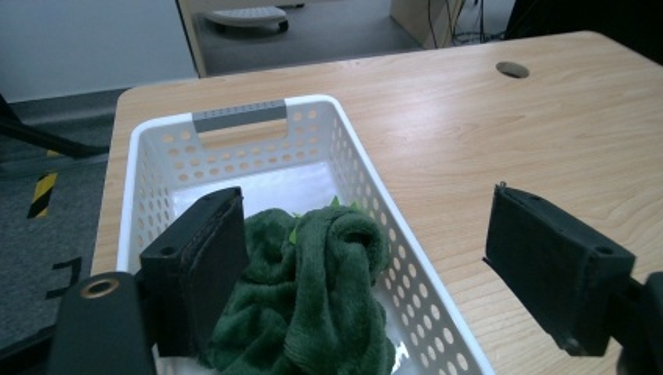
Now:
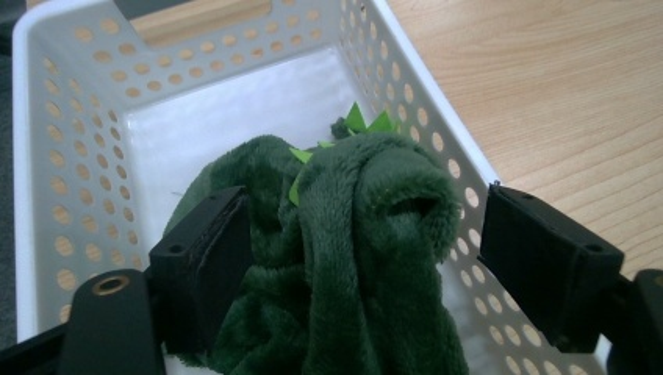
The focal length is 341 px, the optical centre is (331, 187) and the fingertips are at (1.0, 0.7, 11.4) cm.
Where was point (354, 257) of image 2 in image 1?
[324, 264]
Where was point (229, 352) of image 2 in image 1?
[230, 353]
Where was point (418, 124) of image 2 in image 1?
[373, 208]
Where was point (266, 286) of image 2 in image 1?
[267, 295]
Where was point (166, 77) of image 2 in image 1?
[208, 169]
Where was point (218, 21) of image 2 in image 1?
[251, 138]
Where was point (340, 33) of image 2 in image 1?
[330, 153]
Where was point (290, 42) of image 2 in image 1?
[295, 156]
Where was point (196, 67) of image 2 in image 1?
[230, 165]
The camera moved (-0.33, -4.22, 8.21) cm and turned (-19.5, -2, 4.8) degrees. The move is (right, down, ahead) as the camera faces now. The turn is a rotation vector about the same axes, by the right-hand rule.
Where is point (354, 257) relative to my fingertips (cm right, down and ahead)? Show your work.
Same point in image 1: (324, 264)
Lens distortion: small
Corrected for the turn = (324, 264) rotated by (19.5, 2, -4.8) degrees = (338, 146)
Parallax in y = 146 - 257 = -111 px
Pixels from centre = 146 - 187 = -41 px
Depth = (focal length * move down - pixels from centre * move ahead) / parallax = (341 * (-4.22) - (-41) * 8.21) / (-111) = (-1439.02 - (-336.61)) / (-111) = -1102.41 / (-111) = 9.9 cm
Right of the camera = (x - centre x) * depth / focal length = (354 - 331) * 9.9 / 341 = 0.7 cm
Down from the camera = (y - centre y) * depth / focal length = (257 - 187) * 9.9 / 341 = 2.0 cm
Offset = (right, down, depth) - fingertips = (0.7, 2.0, 9.9) - (1.0, 0.7, 11.4) = (-0.3, 1.3, -1.5) cm
Would the fingertips close on that exact spot? yes
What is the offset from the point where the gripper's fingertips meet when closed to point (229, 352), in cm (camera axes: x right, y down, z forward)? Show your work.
Same point in image 1: (230, 353)
Lens distortion: small
Corrected for the turn = (230, 353) rotated by (19.5, 2, -4.8) degrees = (260, 231)
Parallax in y = 231 - 352 = -121 px
Pixels from centre = 231 - 187 = 44 px
Depth = (focal length * move down - pixels from centre * move ahead) / parallax = (341 * (-4.22) - 44 * 8.21) / (-121) = (-1439.02 - 361.24) / (-121) = -1800.26 / (-121) = 14.9 cm
Right of the camera = (x - centre x) * depth / focal length = (229 - 331) * 14.9 / 341 = -4.5 cm
Down from the camera = (y - centre y) * depth / focal length = (352 - 187) * 14.9 / 341 = 7.2 cm
Offset = (right, down, depth) - fingertips = (-4.5, 7.2, 14.9) - (1.0, 0.7, 11.4) = (-5.5, 6.5, 3.5) cm
Would the fingertips close on that exact spot? no
